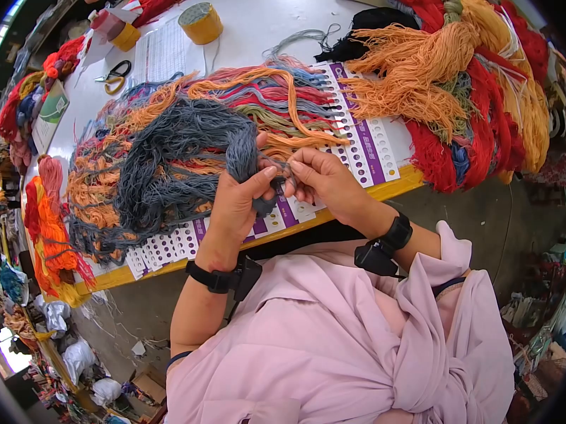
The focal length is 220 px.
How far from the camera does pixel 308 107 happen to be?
34.1cm

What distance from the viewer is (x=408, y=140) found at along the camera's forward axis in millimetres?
338

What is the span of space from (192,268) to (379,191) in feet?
1.063

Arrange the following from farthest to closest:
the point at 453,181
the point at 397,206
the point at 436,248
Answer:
the point at 397,206 > the point at 453,181 > the point at 436,248

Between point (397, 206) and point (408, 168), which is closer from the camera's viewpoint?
point (408, 168)

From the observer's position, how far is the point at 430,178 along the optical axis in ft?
1.077

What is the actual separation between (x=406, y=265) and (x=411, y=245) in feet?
0.106

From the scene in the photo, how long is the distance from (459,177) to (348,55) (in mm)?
310

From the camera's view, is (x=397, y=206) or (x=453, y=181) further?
(x=397, y=206)

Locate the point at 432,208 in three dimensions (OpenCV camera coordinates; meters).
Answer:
(0.781, -0.018, 0.943)

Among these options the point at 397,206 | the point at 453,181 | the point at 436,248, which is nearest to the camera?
the point at 436,248

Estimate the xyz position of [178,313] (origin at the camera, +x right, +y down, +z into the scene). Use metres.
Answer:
(-0.161, 0.158, 0.284)

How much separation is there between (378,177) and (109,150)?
577mm

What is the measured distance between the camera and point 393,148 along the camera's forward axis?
1.117 feet

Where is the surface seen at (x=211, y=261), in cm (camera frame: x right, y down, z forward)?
(-9.9, 6.9, 28.6)

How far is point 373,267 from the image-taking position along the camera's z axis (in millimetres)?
278

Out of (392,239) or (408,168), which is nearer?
(392,239)

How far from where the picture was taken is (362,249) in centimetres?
28.3

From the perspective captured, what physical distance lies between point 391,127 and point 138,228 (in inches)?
21.21

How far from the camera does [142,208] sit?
0.373m

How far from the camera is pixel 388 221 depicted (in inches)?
10.55

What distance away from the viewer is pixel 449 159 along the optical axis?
29.9cm

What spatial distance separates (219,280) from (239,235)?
73 mm
